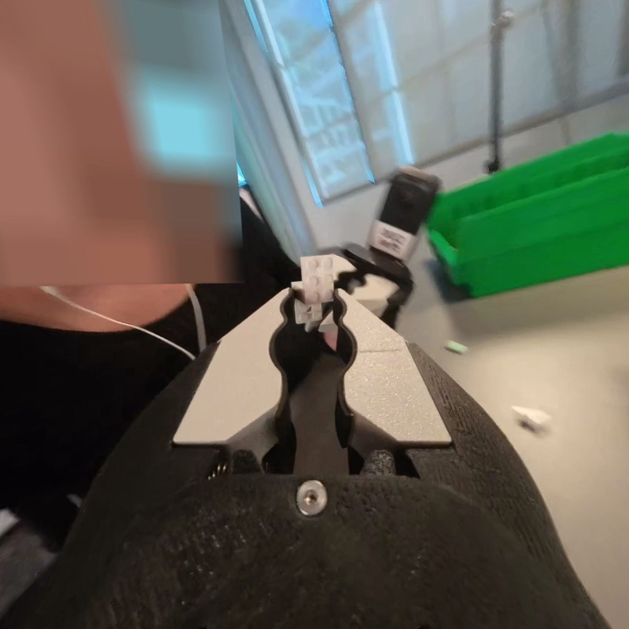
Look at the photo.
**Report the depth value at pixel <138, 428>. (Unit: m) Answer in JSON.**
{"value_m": 0.067}

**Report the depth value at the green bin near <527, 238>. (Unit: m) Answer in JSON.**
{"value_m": 0.274}

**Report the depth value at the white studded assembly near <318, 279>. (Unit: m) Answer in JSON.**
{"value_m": 0.132}

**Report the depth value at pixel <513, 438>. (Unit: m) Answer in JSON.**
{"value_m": 0.176}

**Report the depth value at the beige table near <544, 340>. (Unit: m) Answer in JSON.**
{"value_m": 0.235}

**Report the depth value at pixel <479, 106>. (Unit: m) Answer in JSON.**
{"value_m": 2.163}

